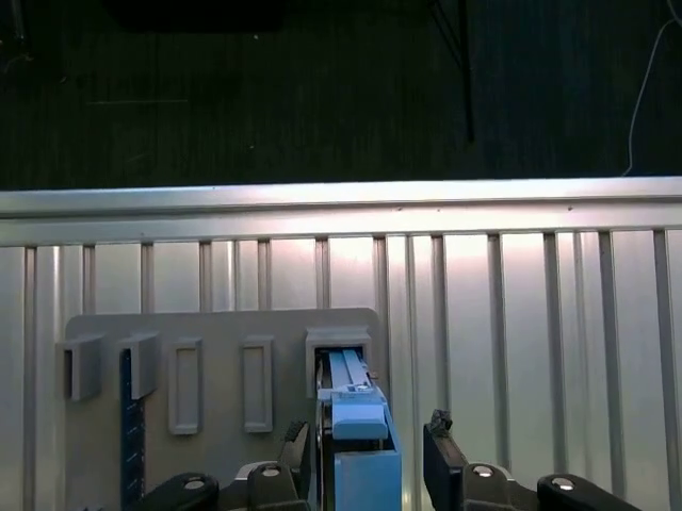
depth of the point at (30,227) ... 28.2 cm
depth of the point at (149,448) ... 27.0 cm
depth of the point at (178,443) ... 27.0 cm
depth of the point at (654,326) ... 29.2 cm
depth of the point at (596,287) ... 29.3 cm
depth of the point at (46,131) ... 109.1 cm
